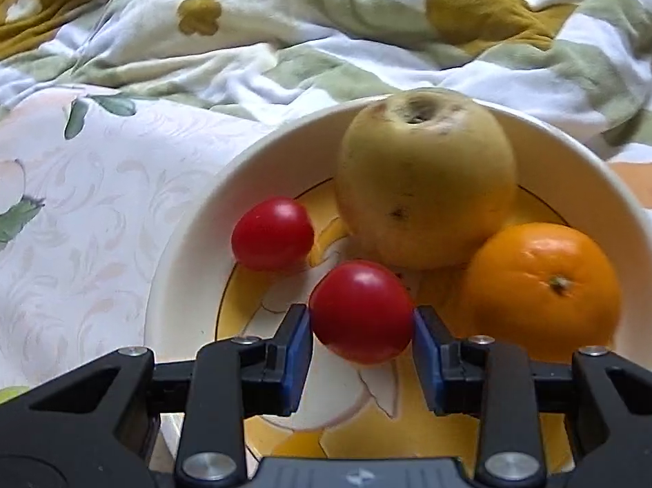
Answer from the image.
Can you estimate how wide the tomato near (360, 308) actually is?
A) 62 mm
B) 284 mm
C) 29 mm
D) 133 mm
C
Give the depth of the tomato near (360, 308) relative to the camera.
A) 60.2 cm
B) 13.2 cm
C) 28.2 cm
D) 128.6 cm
B
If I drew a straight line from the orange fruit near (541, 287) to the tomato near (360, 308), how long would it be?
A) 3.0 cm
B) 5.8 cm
B
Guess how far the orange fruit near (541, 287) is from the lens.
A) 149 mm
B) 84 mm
A
